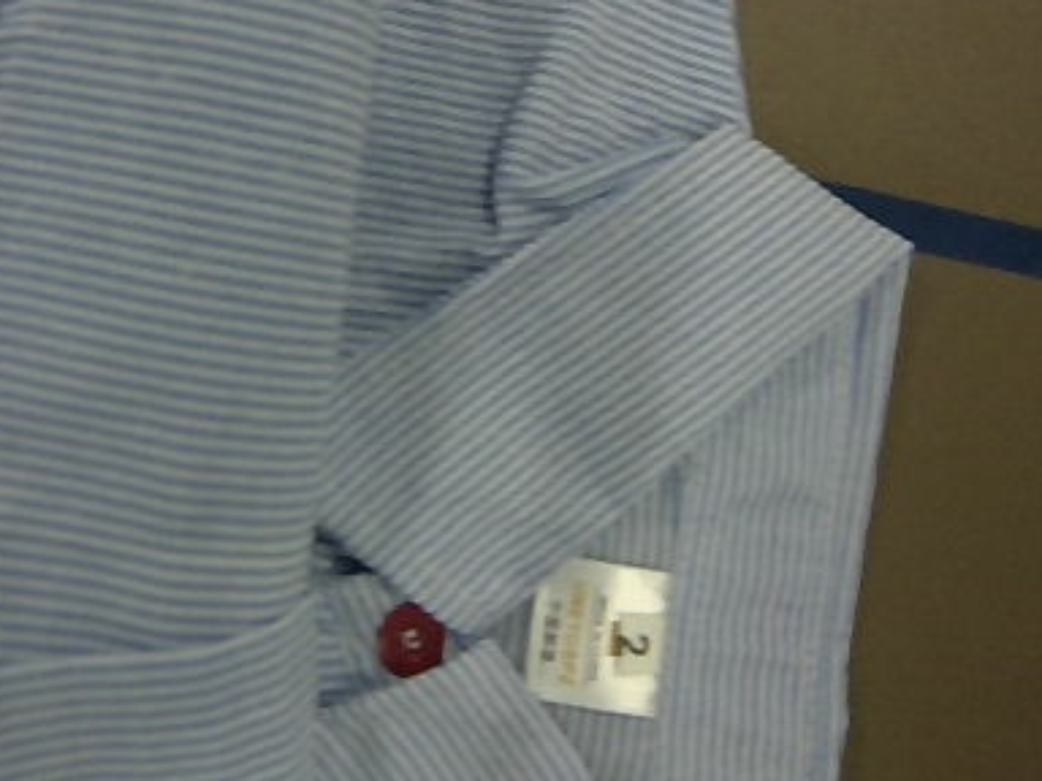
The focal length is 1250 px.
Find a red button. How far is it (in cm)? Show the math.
Pixel: (411, 638)
Opposite edges: (411, 603), (411, 676)
Apparent size = 676 - 603 = 73 px
True size: about 1.2 cm
Depth = focal length * true size / apparent size = 1250 * 1.2 / 73 = 20.5 cm
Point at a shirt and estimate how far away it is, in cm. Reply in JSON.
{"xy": [188, 158], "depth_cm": 20.6}
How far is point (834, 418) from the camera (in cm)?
23.4
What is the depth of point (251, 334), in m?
0.208
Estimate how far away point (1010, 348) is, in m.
0.246
